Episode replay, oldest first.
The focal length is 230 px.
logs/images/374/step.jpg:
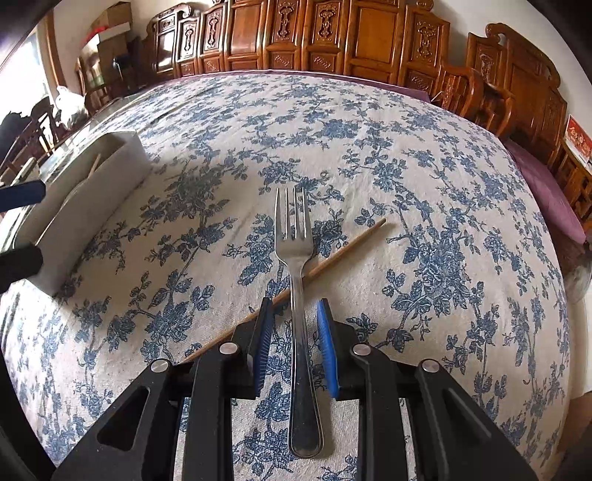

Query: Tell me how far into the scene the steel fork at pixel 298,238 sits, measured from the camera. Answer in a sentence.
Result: In camera coordinates, the steel fork at pixel 298,238 has a depth of 16.2 cm.
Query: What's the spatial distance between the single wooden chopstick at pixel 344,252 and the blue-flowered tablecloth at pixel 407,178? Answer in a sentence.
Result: The actual distance between the single wooden chopstick at pixel 344,252 and the blue-flowered tablecloth at pixel 407,178 is close to 12.2 cm.
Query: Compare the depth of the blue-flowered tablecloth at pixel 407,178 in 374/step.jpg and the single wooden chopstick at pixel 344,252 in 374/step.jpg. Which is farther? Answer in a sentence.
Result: Between the blue-flowered tablecloth at pixel 407,178 in 374/step.jpg and the single wooden chopstick at pixel 344,252 in 374/step.jpg, the more distant from the lens is the blue-flowered tablecloth.
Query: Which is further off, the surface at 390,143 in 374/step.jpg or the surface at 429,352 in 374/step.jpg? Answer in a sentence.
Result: Given the surface at 390,143 in 374/step.jpg and the surface at 429,352 in 374/step.jpg, the farther one from the lens is the surface at 390,143 in 374/step.jpg.
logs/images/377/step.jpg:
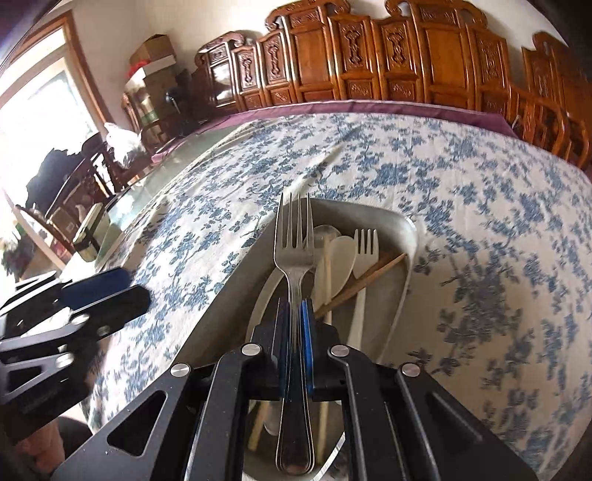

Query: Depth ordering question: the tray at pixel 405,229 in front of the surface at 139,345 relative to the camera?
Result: yes
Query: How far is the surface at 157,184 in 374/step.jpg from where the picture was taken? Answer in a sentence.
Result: The distance from the camera to the surface at 157,184 in 374/step.jpg is 21.0 cm.
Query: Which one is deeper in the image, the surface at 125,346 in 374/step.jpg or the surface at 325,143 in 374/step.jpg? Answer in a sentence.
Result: Of the surface at 325,143 in 374/step.jpg and the surface at 125,346 in 374/step.jpg, the one sitting further away is the surface at 325,143 in 374/step.jpg.
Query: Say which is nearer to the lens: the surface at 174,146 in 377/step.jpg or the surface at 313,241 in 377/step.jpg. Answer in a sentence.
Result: Between the surface at 174,146 in 377/step.jpg and the surface at 313,241 in 377/step.jpg, the one that comes first in depth is the surface at 313,241 in 377/step.jpg.
